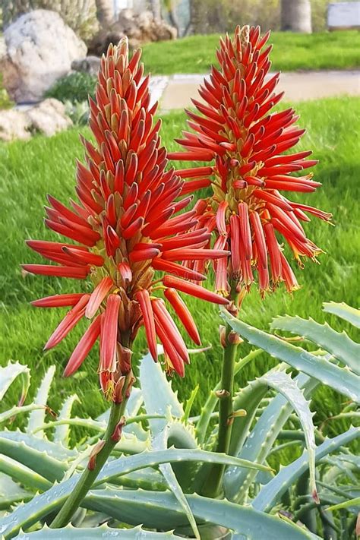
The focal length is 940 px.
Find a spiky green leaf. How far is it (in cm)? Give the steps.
Pixel: (41, 400)
Edge pixels: (31, 432), (51, 365)
Apparent size = √((51 - 31)² + (432 - 365)²) = 70 px
Real size ≈ 6.6 cm
Depth = focal length × real size / apparent size = 940 × 6.6 / 70 = 88.6 cm
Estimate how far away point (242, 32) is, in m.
0.71
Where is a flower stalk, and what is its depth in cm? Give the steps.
Pixel: (224, 408)
Edge pixels: (213, 497), (235, 287)
Apparent size = √((235 - 213)² + (497 - 287)²) = 211 px
Real size ≈ 16.1 cm
Depth = focal length × real size / apparent size = 940 × 16.1 / 211 = 71.7 cm
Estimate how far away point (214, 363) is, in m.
1.21
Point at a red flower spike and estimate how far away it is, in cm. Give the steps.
Pixel: (124, 228)
Edge pixels: (115, 398), (127, 42)
Apparent size = √((127 - 115)² + (398 - 42)²) = 356 px
Real size ≈ 22.6 cm
Depth = focal length × real size / apparent size = 940 × 22.6 / 356 = 59.7 cm
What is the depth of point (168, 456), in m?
0.66
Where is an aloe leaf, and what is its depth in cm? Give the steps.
Pixel: (262, 438)
Edge pixels: (227, 496), (301, 373)
Apparent size = √((301 - 227)² + (496 - 373)²) = 144 px
Real size ≈ 12.1 cm
Depth = focal length × real size / apparent size = 940 × 12.1 / 144 = 79.0 cm
